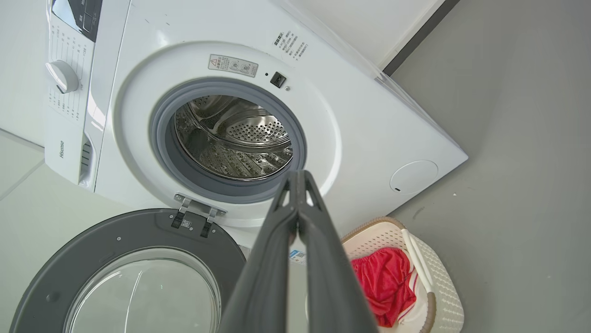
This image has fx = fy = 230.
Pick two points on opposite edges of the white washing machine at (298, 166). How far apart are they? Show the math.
Real span ≈ 96.9 cm
Edges: (49, 166), (457, 166)
Span in pixels = 457 - 49 = 408 px
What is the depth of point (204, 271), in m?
0.552
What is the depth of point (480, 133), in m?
0.547
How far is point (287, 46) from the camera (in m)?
0.358
